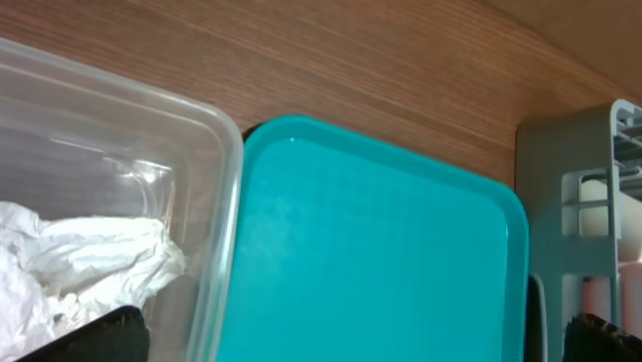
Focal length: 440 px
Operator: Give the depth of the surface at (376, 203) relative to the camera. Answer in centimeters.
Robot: It's about 36.6 centimeters away.
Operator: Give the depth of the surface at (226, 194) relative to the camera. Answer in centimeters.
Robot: It's about 21.0 centimeters away.
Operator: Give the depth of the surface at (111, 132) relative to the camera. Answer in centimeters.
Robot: It's about 27.3 centimeters away.
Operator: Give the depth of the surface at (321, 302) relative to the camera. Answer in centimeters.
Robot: It's about 33.3 centimeters away.
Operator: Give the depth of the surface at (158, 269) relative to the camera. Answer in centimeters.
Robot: It's about 22.9 centimeters away.
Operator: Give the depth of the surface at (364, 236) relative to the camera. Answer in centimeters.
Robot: It's about 35.7 centimeters away.
